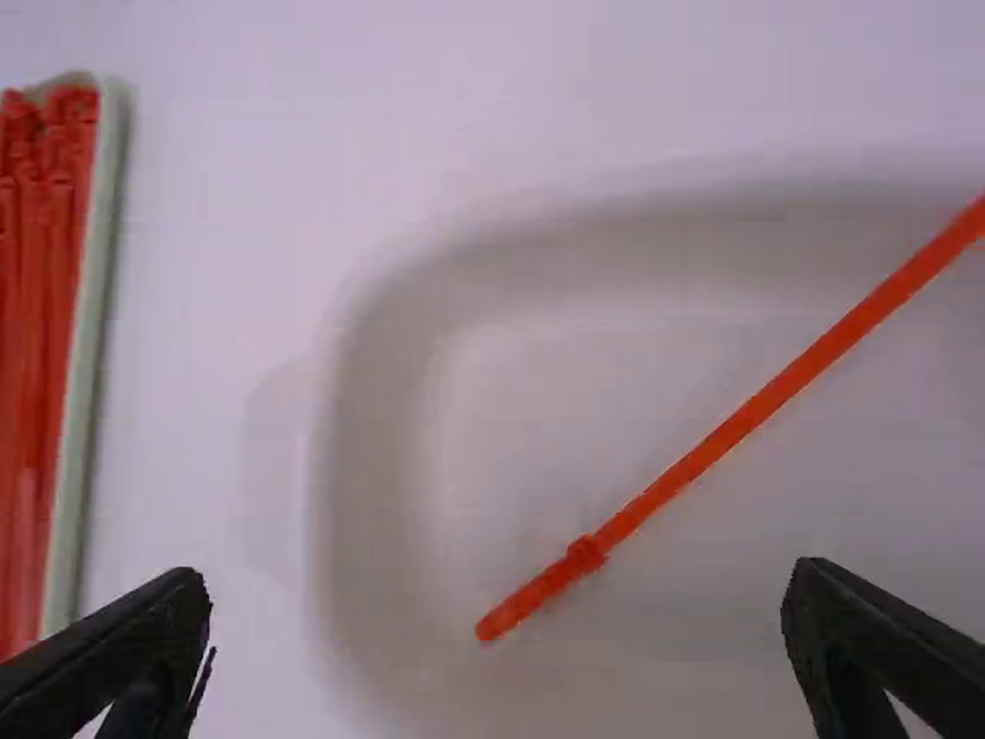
Along the approach direction, how far must the gripper still advance to reach the bowl at pixel [356, 464] in millimetres? Leave out the unit.
Answer: 107
lateral offset of the bowl at pixel [356, 464] from the gripper fingers in millimetres?
Answer: left by 50
